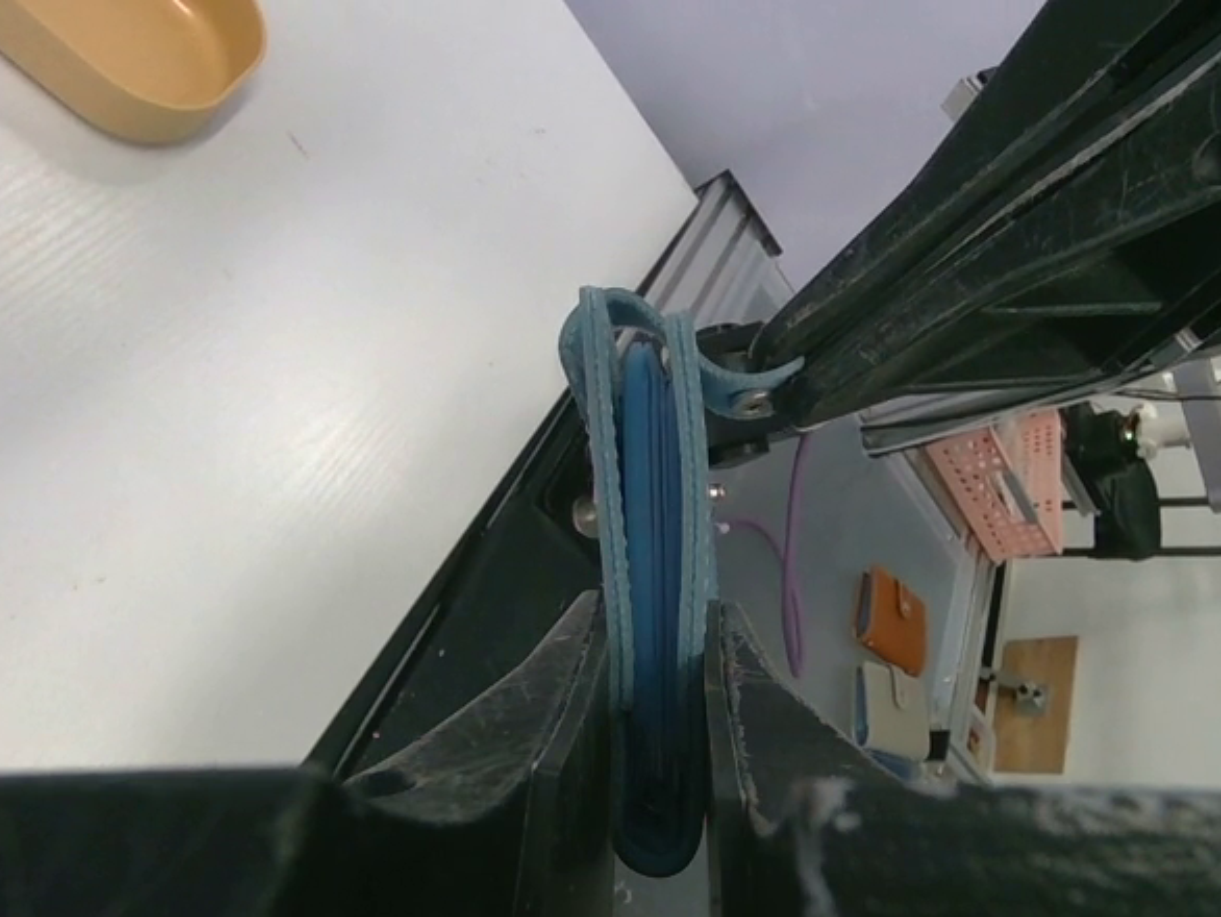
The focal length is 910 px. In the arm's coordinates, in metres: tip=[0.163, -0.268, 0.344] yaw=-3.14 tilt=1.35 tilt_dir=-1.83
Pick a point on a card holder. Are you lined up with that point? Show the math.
Card holder: pixel (649, 478)
Going straight down, the gripper lands at: (63, 733)
Error right in the picture ~ -0.028 m (measured in the arm's xy plane; from this camera angle, the point appears right of the landing spot)
Error up in the picture ~ 0.009 m
Picture right, in the arm's axes = (cos(yaw), sin(yaw)) = (cos(-3.14), sin(-3.14)) = (-1.000, -0.002)
Picture up, in the arm's axes = (-sin(yaw), cos(yaw)) = (0.002, -1.000)
Move = error right * picture right + error up * picture up = -0.028 * (-1.000, -0.002) + 0.009 * (0.002, -1.000) = (0.028, -0.009) m
Target = tip + move = (0.163, -0.268) + (0.028, -0.009) = (0.191, -0.277) m
Length of the move = sqrt(0.028**2 + (-0.009)**2) = 0.029 m
Lined up (within 0.02 m)? 0.029 >= 0.02, so no
